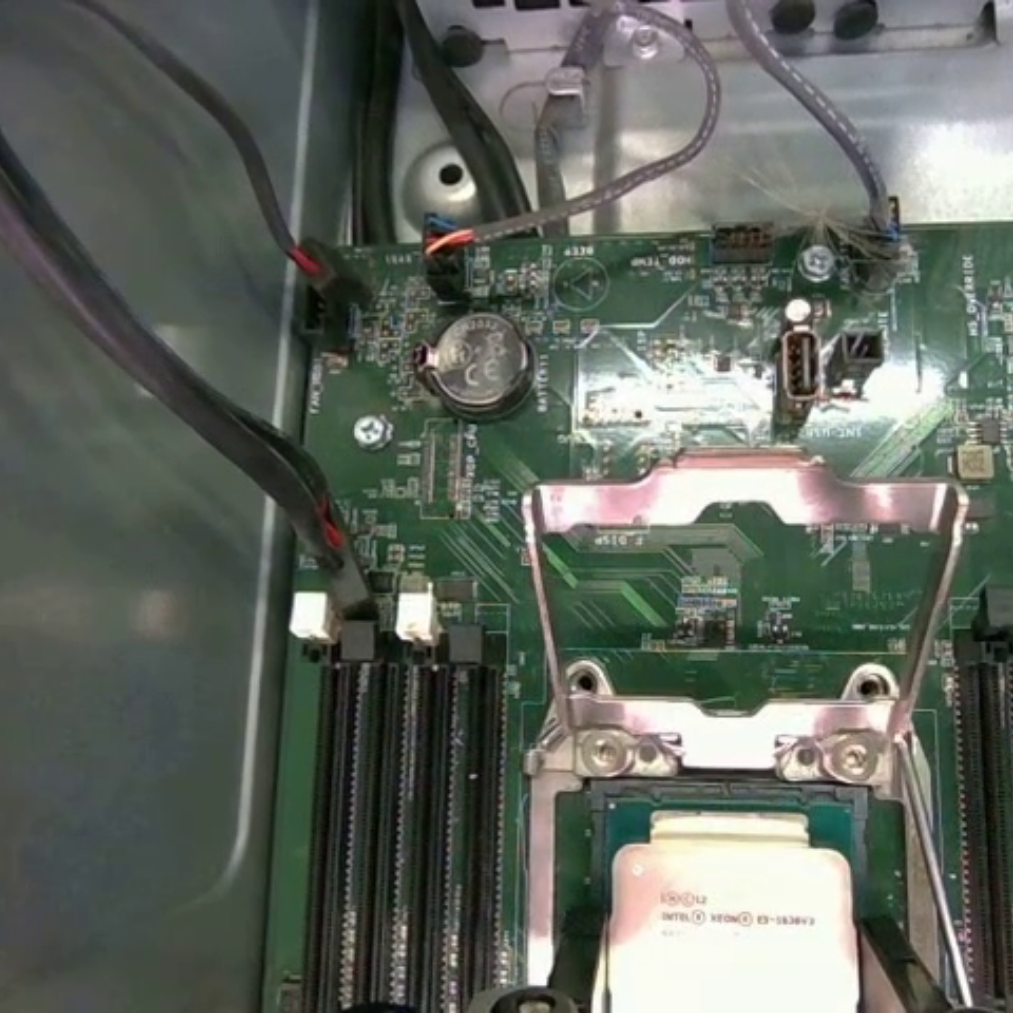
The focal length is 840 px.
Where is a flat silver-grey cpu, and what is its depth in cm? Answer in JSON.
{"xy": [729, 927], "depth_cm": 14.7}
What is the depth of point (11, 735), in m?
0.11
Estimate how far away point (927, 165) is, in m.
0.19
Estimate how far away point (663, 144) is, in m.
0.20
